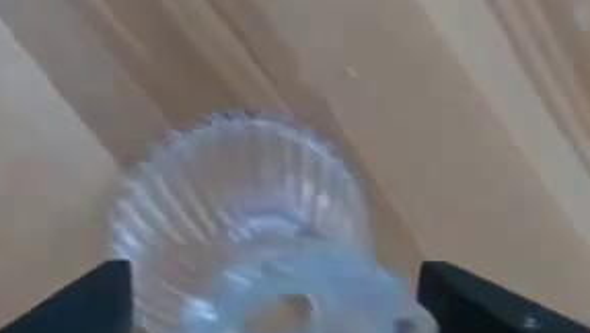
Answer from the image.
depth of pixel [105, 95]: 17.4 centimetres
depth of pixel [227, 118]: 18.0 centimetres
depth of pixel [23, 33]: 16.9 centimetres
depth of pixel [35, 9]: 16.9 centimetres
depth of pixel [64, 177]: 17.4 centimetres
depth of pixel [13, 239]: 17.3 centimetres
